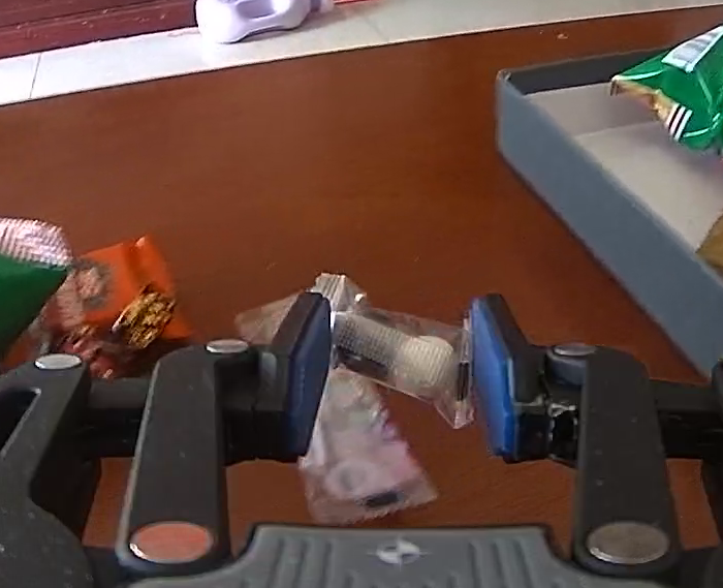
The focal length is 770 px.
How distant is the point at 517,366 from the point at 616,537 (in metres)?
0.054

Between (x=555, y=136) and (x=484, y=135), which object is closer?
(x=555, y=136)

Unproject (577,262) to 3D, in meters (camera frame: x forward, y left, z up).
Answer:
(0.305, -0.087, 0.011)

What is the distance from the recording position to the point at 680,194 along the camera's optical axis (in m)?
0.329

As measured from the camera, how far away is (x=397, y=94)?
435 mm

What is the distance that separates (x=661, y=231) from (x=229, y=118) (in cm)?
25.7

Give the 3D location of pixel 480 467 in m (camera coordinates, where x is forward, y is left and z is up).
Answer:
(0.231, -0.036, -0.054)

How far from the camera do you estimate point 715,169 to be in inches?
13.53

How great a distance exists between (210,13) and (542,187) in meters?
1.562

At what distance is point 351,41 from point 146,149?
1416 mm

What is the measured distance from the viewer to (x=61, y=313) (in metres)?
0.261

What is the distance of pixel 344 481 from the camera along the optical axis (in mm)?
225

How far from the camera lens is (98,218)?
345 millimetres

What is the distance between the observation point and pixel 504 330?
0.132m

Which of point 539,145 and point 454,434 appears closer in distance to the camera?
point 454,434

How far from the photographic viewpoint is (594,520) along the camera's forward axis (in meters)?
0.069

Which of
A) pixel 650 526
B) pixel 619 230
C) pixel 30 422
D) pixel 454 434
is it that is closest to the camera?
pixel 650 526
